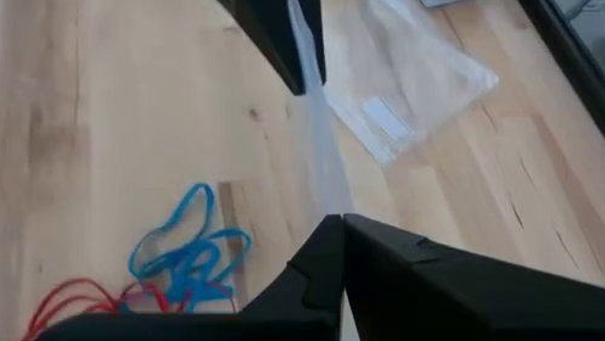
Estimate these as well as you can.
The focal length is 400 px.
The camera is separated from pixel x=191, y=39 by 14.0 in.
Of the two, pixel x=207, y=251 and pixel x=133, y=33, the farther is pixel x=133, y=33.
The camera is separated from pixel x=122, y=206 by 11.2 in.
